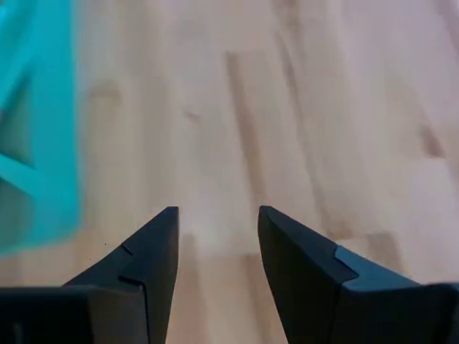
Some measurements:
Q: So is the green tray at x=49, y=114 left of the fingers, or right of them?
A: Left, as far as I can tell.
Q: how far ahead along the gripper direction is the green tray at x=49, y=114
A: Something like 6.4 inches.
